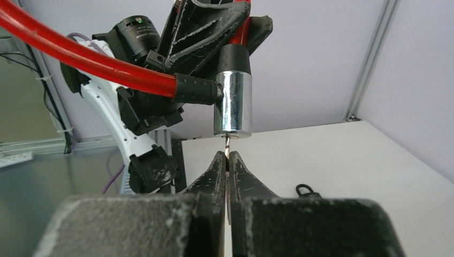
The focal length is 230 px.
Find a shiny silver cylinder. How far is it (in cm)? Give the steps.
Pixel: (232, 126)
Edges: (232, 71), (232, 138)
Size in the image = 138 - 71 = 67 px
Physical size ≈ 4.0 cm
Distance = focal length · physical size / size in the image = 230 · 4.0 / 67 = 13.7 cm
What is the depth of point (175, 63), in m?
0.18
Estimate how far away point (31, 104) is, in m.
0.63
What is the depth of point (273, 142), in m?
0.74
